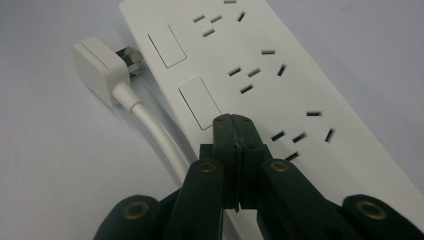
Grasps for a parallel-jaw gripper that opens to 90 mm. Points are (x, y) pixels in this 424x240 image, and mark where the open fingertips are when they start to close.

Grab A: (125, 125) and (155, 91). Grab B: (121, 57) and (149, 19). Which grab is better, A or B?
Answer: A

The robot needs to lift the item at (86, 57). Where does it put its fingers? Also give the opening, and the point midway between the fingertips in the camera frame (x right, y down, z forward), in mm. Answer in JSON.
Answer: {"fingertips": [[123, 129], [160, 92]], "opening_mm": 33, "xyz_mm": [-45, -6, 140]}

